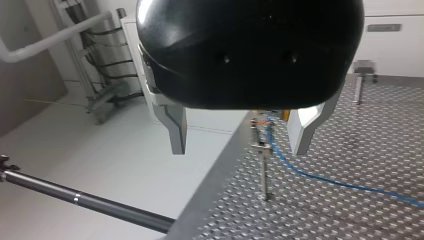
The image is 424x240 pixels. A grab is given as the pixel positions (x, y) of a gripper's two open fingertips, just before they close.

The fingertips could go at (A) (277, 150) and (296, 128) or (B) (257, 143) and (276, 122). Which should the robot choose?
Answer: B

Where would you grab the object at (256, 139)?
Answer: [[245, 138], [274, 124]]

